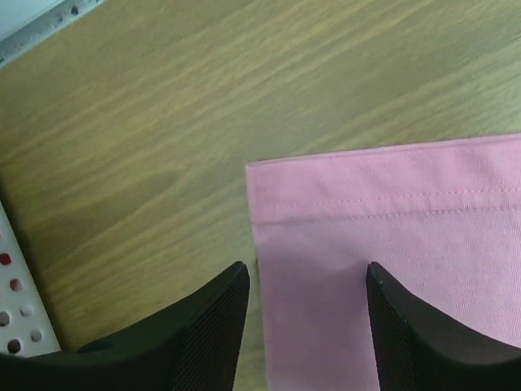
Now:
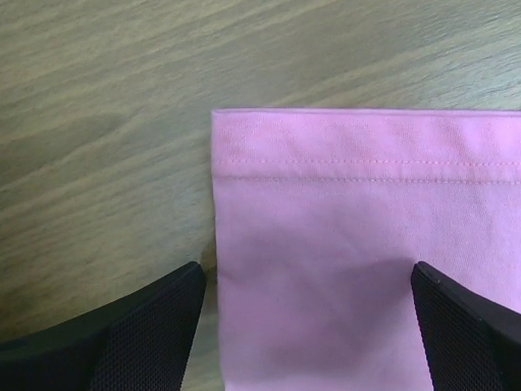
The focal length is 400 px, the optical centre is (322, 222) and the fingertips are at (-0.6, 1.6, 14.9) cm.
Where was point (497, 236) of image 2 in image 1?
out of view
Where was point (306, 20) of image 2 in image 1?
[330, 67]
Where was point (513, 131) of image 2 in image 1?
out of view
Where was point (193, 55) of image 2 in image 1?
[233, 112]
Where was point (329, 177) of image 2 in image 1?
[359, 215]
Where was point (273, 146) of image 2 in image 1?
[303, 191]
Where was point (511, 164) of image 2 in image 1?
out of view
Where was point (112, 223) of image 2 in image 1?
[175, 267]
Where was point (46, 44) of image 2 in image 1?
[115, 119]
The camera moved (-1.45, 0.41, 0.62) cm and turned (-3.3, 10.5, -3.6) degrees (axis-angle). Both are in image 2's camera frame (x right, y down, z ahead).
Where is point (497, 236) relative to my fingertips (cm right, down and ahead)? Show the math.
In image 1: out of view, so can't triangulate
Depth ~ 15.2 cm
Right of the camera = (x - centre x) * depth / focal length = (497 - 322) * 15.2 / 400 = 6.7 cm
Down from the camera = (y - centre y) * depth / focal length = (236 - 222) * 15.2 / 400 = 0.5 cm
From the fingertips = (right, down, depth) - fingertips = (6.7, 0.5, 15.2) - (-0.6, 1.6, 14.9) = (7.3, -1.1, 0.3) cm
Would the fingertips close on that exact spot? no
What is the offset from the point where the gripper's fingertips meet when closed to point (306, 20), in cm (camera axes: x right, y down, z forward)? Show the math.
In image 1: (330, 67)
Lens distortion: small
Without the rotation = (330, 67) rotated by (3.3, -10.5, 3.6) degrees = (266, 36)
Parallax in x = 266 - 306 = -40 px
Pixels from centre = 266 - 322 = -56 px
Depth = (focal length * move right - pixels from centre * move ahead) / parallax = (400 * (-1.45) - (-56) * 0.62) / (-40) = (-580 - (-34.72)) / (-40) = -545.28 / (-40) = 13.6 cm
Right of the camera = (x - centre x) * depth / focal length = (306 - 322) * 13.6 / 400 = -0.5 cm
Down from the camera = (y - centre y) * depth / focal length = (20 - 222) * 13.6 / 400 = -6.9 cm
From the fingertips = (right, down, depth) - fingertips = (-0.5, -6.9, 13.6) - (-0.6, 1.6, 14.9) = (0.1, -8.5, -1.3) cm
Would the fingertips close on that exact spot? no
